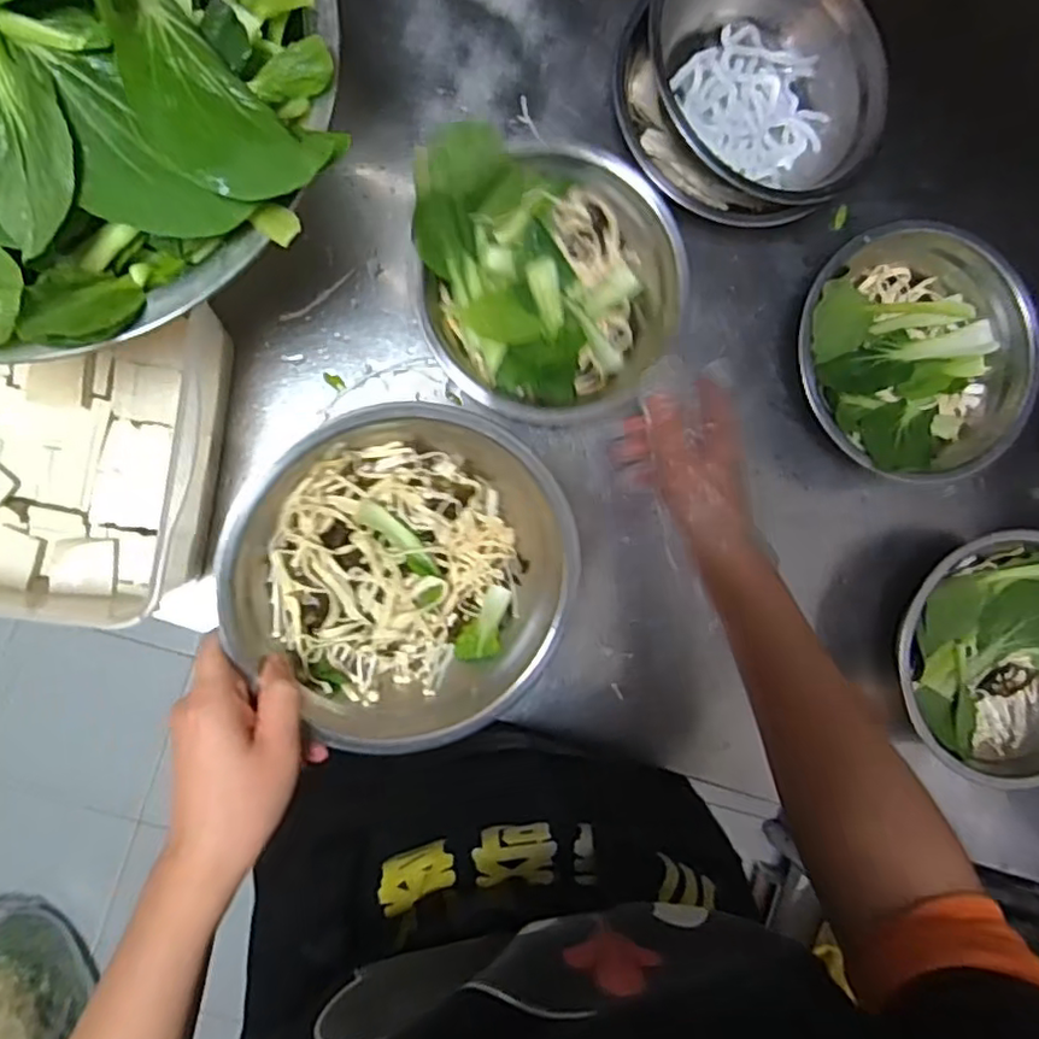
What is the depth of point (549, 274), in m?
0.486
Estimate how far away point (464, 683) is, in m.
0.372
